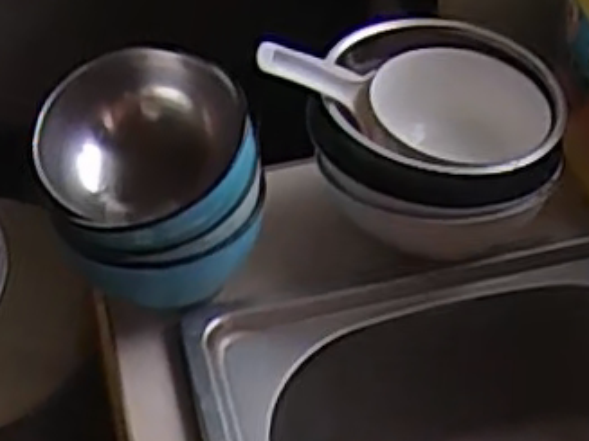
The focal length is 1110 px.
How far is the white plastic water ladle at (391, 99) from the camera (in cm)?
78.0
